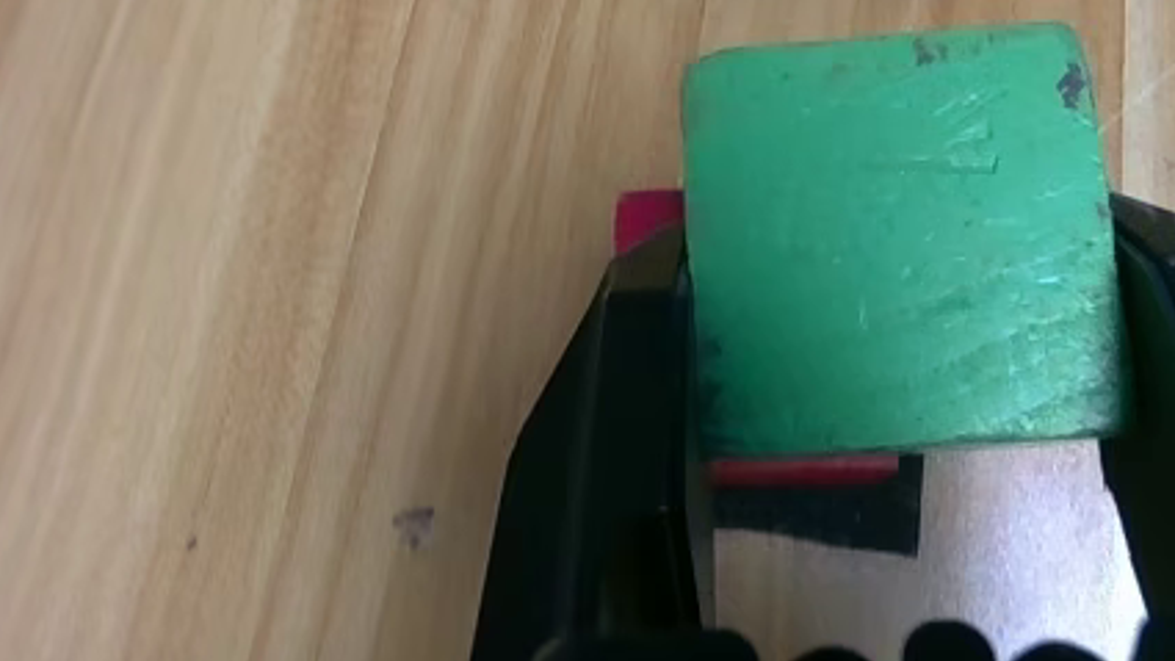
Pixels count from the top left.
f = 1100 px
Operator: What's the grasp width for the green block?
Robot: 43mm
Operator: What is the depth value of the green block?
Robot: 113mm
